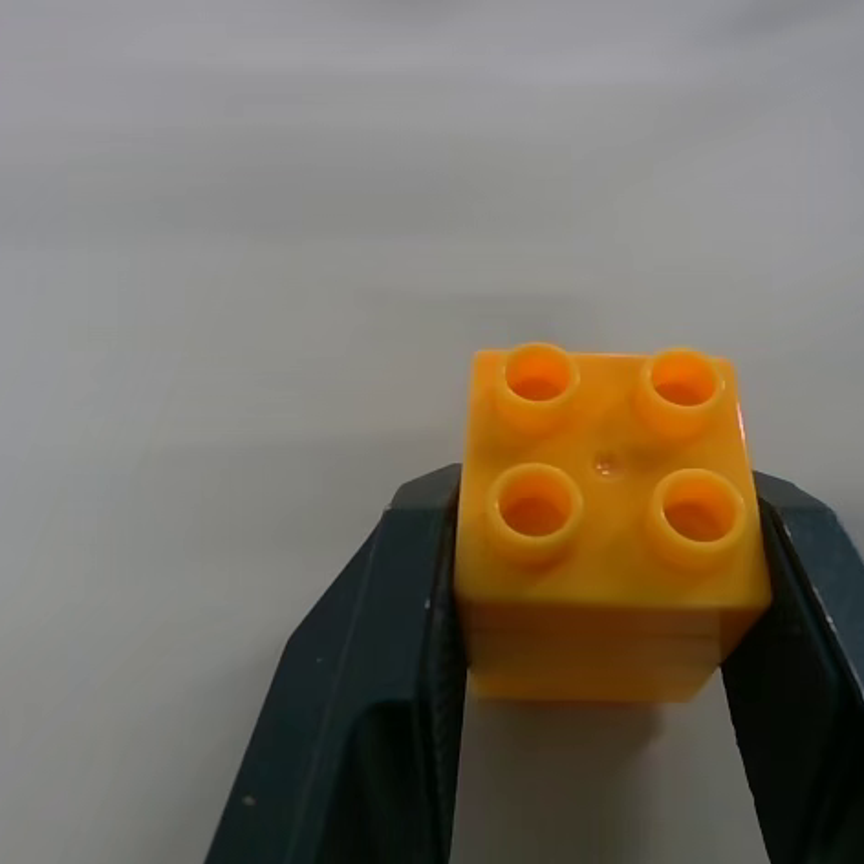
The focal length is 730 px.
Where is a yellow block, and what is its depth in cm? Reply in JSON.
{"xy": [612, 566], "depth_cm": 7.2}
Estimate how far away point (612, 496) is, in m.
0.07
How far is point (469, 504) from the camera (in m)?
0.08
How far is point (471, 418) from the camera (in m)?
0.08
